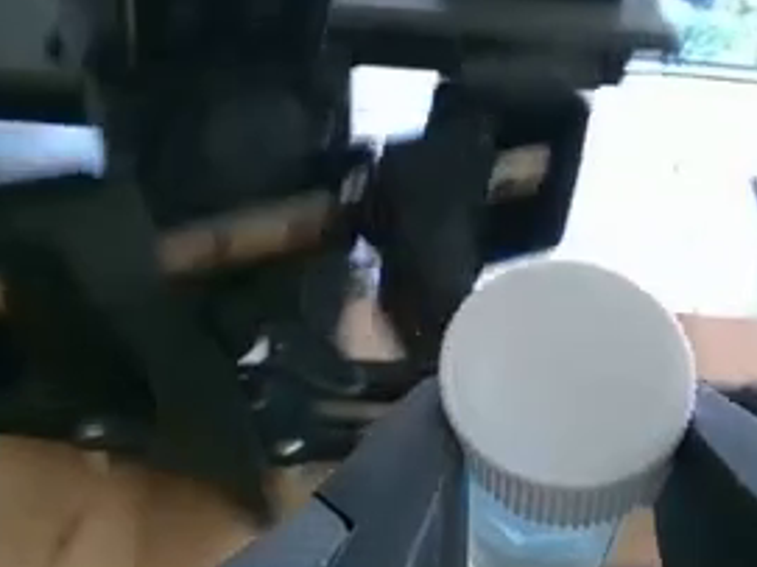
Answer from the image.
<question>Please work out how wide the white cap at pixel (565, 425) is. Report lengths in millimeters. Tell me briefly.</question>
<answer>Somewhere near 25 mm.</answer>
